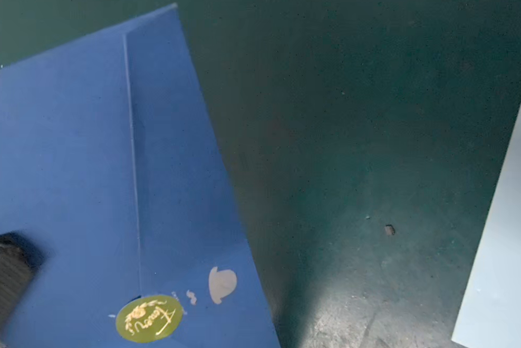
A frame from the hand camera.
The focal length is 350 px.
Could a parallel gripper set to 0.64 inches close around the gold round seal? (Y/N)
N.
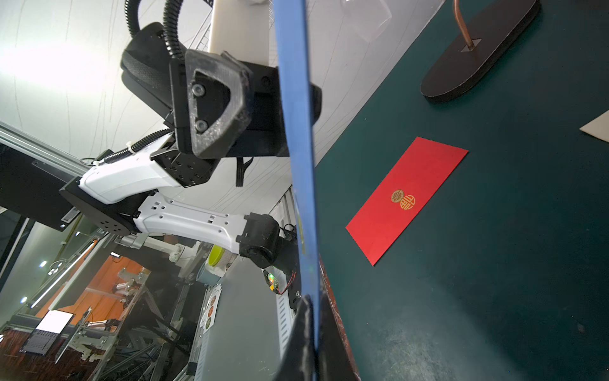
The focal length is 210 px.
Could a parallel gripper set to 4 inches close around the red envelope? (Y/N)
Y.
